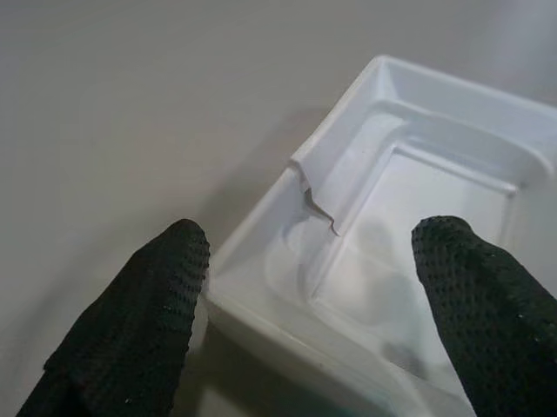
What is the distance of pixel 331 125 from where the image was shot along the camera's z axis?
0.498 ft

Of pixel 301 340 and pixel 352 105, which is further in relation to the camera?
pixel 352 105

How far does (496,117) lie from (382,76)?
55mm

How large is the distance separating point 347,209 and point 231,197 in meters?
0.05

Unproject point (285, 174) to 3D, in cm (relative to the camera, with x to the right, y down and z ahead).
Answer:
(0.2, -1.4, 14.0)

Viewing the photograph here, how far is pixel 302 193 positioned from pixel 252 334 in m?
0.07

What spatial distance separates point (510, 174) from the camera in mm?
164

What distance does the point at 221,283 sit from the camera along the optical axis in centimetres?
10.4

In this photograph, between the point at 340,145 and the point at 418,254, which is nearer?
the point at 418,254

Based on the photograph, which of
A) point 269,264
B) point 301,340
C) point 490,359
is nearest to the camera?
point 490,359

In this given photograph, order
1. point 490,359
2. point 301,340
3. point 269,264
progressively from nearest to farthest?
point 490,359 → point 301,340 → point 269,264

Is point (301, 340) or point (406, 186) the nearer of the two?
point (301, 340)

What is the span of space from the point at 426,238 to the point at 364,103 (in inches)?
3.74

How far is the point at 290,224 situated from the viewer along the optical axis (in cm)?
14.7

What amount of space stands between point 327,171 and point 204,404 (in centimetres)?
10.2

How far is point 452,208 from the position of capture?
0.16m

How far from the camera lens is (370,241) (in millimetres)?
152

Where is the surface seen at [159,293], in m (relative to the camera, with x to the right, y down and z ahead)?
(-0.023, 0.017, 0.069)

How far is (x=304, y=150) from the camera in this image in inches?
5.59

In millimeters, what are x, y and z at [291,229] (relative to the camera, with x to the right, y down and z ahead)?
(5, 9, 147)

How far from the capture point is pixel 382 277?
0.14 m

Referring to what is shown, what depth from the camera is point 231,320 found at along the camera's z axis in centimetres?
10.1

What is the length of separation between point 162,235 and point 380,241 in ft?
0.32
